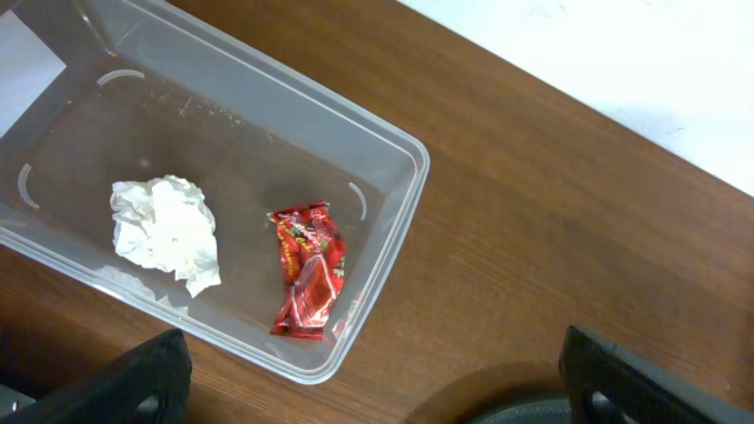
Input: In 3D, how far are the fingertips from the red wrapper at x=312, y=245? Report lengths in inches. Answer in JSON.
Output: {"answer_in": 9.1}
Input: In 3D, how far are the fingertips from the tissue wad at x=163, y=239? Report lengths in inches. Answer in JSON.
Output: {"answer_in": 10.2}
